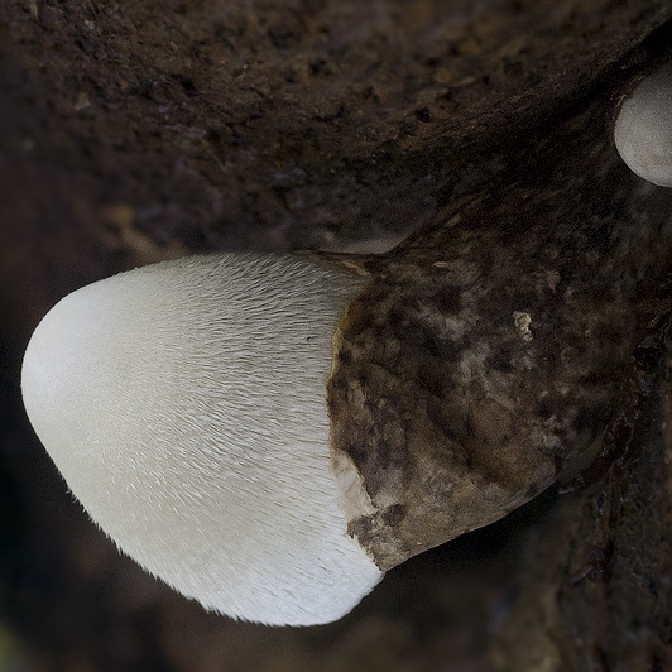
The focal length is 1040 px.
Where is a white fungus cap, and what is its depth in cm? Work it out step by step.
Pixel: (206, 428)
Endpoints: (128, 274), (307, 623)
Size in pixels = sqrt((307 - 128)^2 + (623 - 274)^2) = 392 px
Physical size: about 5.0 cm
Distance = focal length * physical size / size in pixels = 1040 * 5.0 / 392 = 13.3 cm
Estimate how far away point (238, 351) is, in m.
0.131
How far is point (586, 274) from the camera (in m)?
0.129
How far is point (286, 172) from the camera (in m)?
0.152
